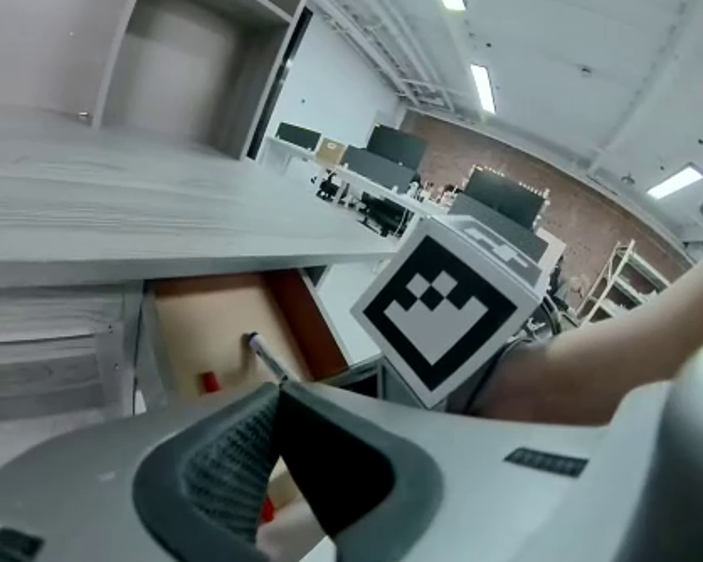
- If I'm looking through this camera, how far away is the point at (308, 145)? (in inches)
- Maybe 107.0 in.
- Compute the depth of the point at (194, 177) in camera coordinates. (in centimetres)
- It's 19.8 cm away.
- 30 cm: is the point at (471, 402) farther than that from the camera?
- No
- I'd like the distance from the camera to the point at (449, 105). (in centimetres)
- 395.6 cm from the camera.
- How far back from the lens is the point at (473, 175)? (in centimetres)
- Looks like 204.0 cm.
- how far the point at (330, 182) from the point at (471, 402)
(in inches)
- About 144.8 in, straight-line.
